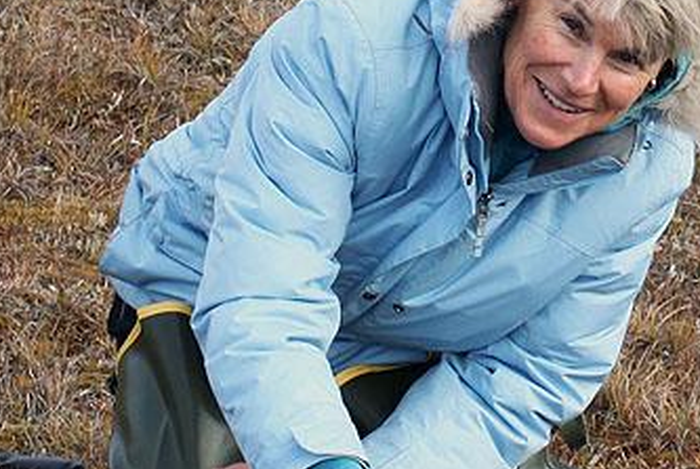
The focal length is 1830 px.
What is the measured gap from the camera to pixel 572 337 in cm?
319

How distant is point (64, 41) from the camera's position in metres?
5.31

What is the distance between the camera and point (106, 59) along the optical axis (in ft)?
17.3

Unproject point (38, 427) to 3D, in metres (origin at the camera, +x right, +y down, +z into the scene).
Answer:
(-0.64, 0.40, 3.82)

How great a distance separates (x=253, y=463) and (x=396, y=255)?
500 millimetres

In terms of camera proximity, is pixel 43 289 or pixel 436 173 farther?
pixel 43 289

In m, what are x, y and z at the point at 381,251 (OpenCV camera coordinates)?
(0.05, 0.03, 3.12)

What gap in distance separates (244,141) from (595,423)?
1.32m

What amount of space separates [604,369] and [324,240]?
2.13ft

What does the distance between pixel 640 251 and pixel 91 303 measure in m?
1.55

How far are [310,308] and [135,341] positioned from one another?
1.80 ft

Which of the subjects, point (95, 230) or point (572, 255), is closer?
point (572, 255)

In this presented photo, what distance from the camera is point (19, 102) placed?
5062mm

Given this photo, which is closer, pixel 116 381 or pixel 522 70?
pixel 522 70

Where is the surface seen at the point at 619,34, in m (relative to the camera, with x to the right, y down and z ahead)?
(0.40, -0.30, 2.70)

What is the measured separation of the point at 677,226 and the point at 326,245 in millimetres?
2007

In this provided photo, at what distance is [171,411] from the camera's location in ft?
10.7

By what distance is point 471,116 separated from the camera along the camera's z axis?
9.35 ft

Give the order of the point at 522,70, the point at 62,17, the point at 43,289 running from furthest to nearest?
the point at 62,17 > the point at 43,289 > the point at 522,70

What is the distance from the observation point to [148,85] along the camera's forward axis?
5.23 m

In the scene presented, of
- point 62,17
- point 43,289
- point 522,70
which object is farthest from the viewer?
point 62,17

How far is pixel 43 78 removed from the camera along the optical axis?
5176mm

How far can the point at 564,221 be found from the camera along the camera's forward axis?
120 inches
